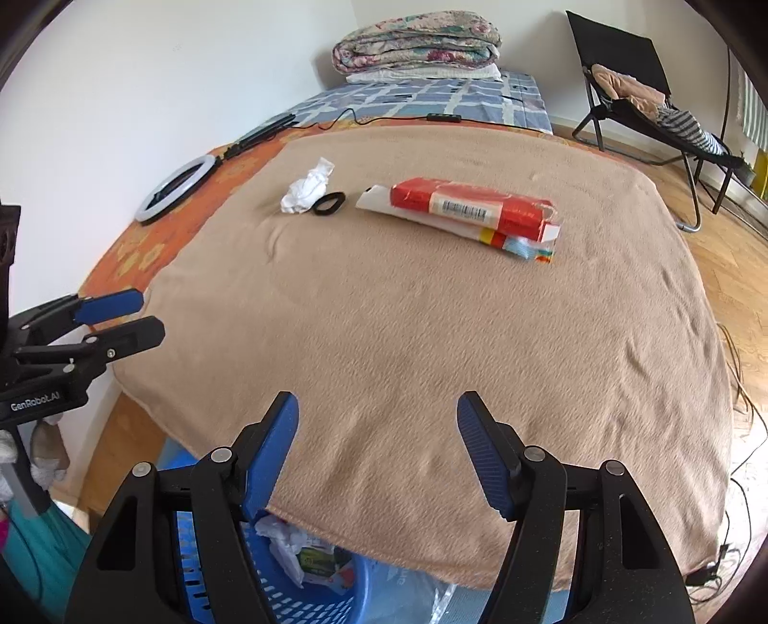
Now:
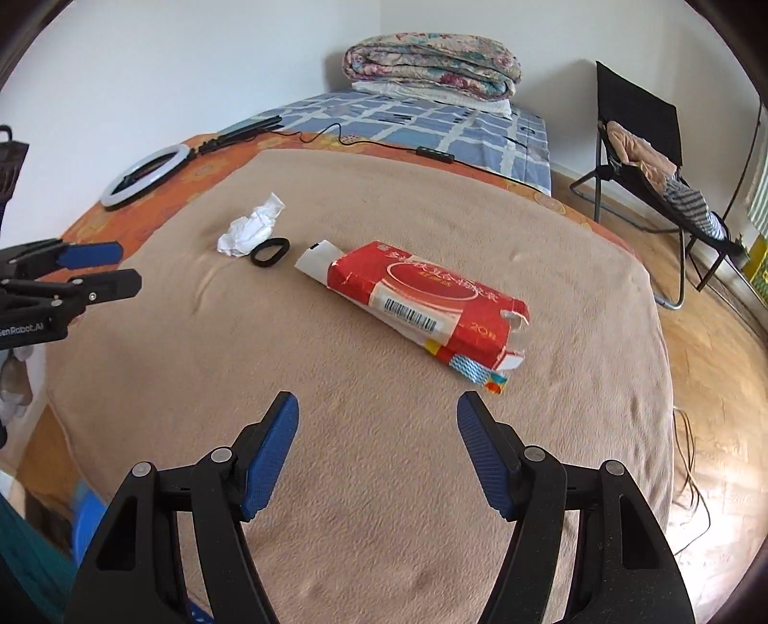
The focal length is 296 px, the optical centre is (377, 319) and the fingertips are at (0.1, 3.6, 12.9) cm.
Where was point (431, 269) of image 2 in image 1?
[470, 187]
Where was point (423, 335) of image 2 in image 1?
[477, 226]
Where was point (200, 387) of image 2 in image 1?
[292, 309]
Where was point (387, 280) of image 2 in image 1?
[439, 191]
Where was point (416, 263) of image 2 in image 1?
[457, 184]
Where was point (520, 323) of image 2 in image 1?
[550, 213]
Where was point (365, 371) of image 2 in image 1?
[438, 264]
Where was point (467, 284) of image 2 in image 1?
[500, 192]
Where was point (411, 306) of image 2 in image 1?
[464, 203]
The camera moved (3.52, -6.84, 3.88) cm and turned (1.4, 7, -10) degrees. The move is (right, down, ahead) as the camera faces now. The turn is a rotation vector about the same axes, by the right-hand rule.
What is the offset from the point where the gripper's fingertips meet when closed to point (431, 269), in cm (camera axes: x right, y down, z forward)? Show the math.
Match in image 1: (470, 187)
Lens distortion: too large to triangulate
Estimated depth ≈ 23.3 cm
Right of the camera = (x − centre x) × depth / focal length = (431 − 377) × 23.3 / 296 = 4.3 cm
Down from the camera = (y − centre y) × depth / focal length = (269 − 319) × 23.3 / 296 = -3.9 cm
Offset = (right, down, depth) − fingertips = (4.3, -3.9, 23.3) − (0.1, 3.6, 12.9) = (4.2, -7.5, 10.4) cm
If I closed now, would that point be between the fingertips? no
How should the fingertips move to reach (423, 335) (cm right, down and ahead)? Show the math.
Match in image 1: (477, 226)
Lens distortion: too large to triangulate
Estimated depth ≈ 20.7 cm
Right of the camera = (x − centre x) × depth / focal length = (423 − 377) × 20.7 / 296 = 3.2 cm
Down from the camera = (y − centre y) × depth / focal length = (335 − 319) × 20.7 / 296 = 1.1 cm
Offset = (right, down, depth) − fingertips = (3.2, 1.1, 20.7) − (0.1, 3.6, 12.9) = (3.1, -2.5, 7.8) cm
If I closed now, would that point be between the fingertips? no
